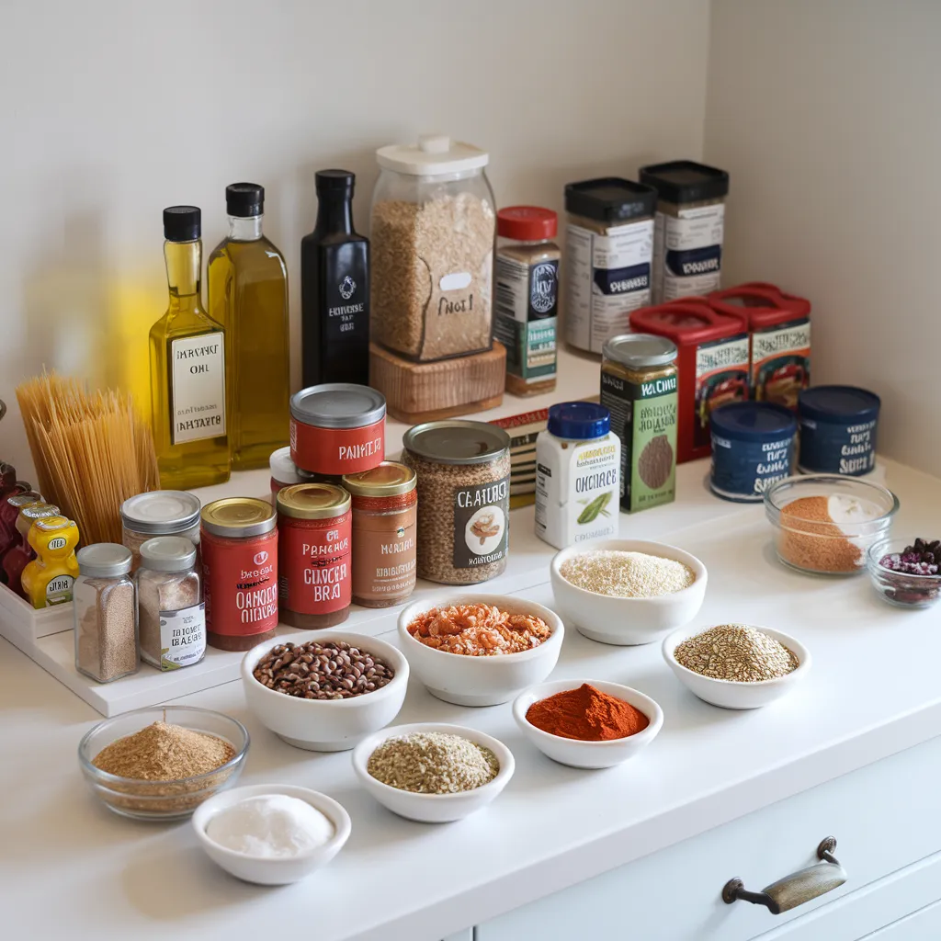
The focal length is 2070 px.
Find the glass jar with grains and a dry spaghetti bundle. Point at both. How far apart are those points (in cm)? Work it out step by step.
Glass jar with grains: at (432, 249), depth: about 197.4 cm
Dry spaghetti bundle: at (87, 452), depth: about 177.9 cm
Difference across the image: about 35.0 cm
Depth difference = 197.4 - 177.9 = 19.5 cm
Straight-line distance = sqrt(difference across the image^2 + depth difference^2) = sqrt(35.0^2 + 19.5^2) = 40.1 cm
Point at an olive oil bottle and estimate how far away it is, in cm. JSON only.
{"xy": [251, 329], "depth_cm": 194.0}
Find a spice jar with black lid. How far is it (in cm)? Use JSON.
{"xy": [605, 258], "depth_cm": 215.1}
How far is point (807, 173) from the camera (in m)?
2.16
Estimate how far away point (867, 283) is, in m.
2.12
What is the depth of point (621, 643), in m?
1.80
